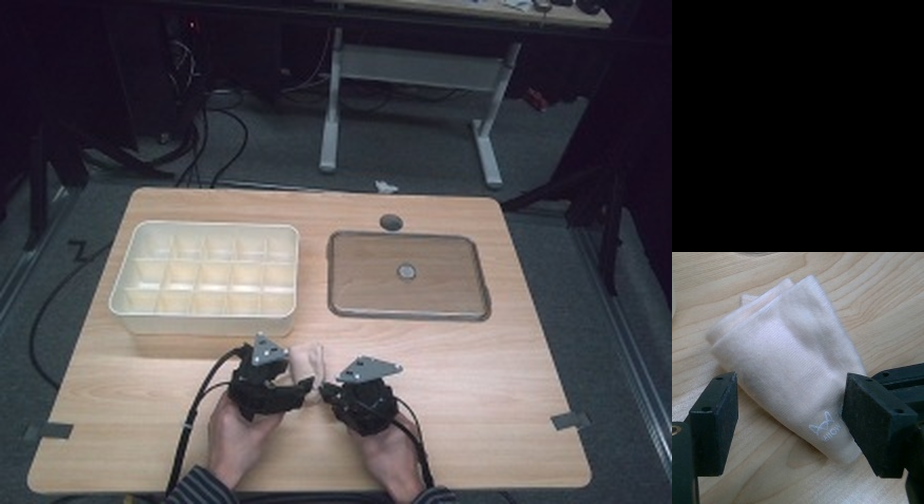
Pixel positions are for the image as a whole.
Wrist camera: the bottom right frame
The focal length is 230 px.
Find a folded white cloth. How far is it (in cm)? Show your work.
Position in the image: (793, 362)
Edges: (764, 408), (846, 334)
Size in the image = √((846 - 764)² + (408 - 334)²) = 110 px
Physical size ≈ 4.8 cm
Distance = focal length × physical size / size in the image = 230 × 4.8 / 110 = 10.0 cm
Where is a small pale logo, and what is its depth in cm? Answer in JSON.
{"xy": [825, 427], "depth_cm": 9.6}
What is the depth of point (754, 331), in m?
0.092
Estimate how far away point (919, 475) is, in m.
0.060
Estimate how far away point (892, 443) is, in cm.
6.5
